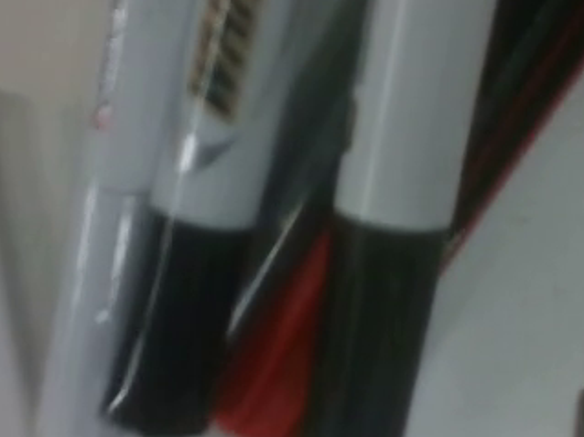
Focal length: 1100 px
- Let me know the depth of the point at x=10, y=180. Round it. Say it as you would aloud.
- eighteen centimetres
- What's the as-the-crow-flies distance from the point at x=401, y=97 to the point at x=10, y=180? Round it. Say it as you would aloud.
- seven centimetres
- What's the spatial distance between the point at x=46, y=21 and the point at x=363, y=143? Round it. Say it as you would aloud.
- six centimetres
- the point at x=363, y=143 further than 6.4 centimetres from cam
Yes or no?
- yes
